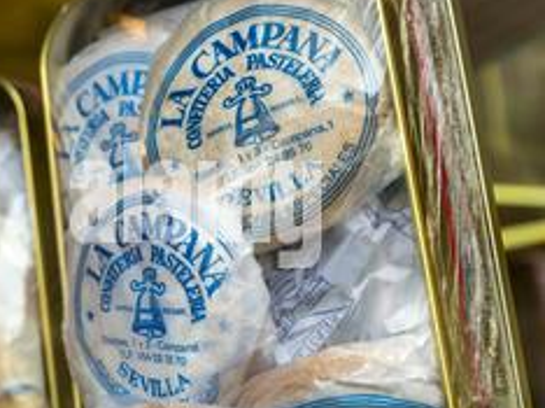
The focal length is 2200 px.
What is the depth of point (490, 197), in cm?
69.7
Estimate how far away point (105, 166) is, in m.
0.719
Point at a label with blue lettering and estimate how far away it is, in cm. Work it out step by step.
Position in the image: (269, 89)
Edge pixels: (147, 94), (380, 87)
Size in pixels = sqrt((380 - 147)^2 + (94 - 87)^2) = 233 px
Actual size ≈ 7.1 cm
Depth = focal length * actual size / size in pixels = 2200 * 7.1 / 233 = 67.0 cm
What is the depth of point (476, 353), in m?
0.667
